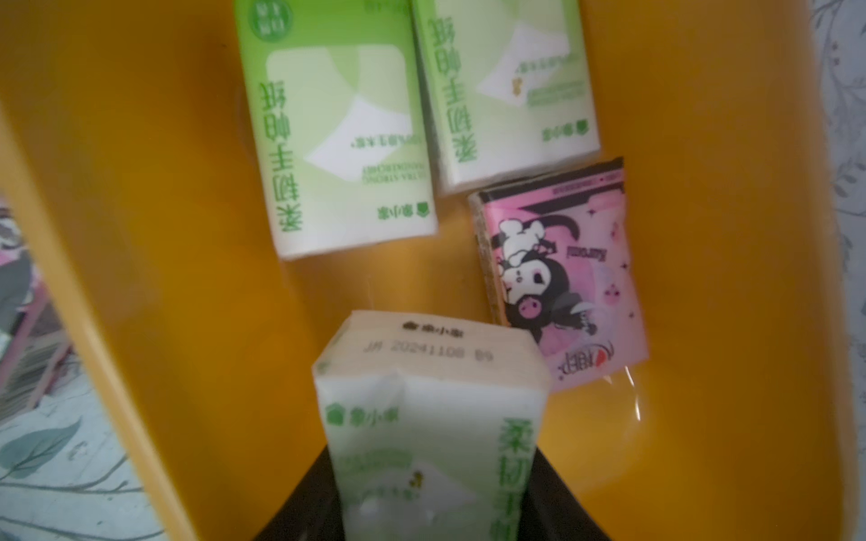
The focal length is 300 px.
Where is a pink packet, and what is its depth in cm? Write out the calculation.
Position in the image: (563, 281)
Opposite edges: (544, 176), (585, 383)
Size in pixels = sqrt((585 - 544)^2 + (383 - 176)^2) = 211 px
Actual size ≈ 7.2 cm
Depth = focal length * actual size / size in pixels = 300 * 7.2 / 211 = 10.2 cm
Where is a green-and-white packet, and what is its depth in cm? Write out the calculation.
Position in the image: (422, 413)
Opposite edges: (323, 426), (540, 426)
Size in pixels = 540 - 323 = 217 px
Actual size ≈ 4.4 cm
Depth = focal length * actual size / size in pixels = 300 * 4.4 / 217 = 6.1 cm
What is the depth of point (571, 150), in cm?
10.1
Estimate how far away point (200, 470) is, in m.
0.07
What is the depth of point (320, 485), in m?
0.07
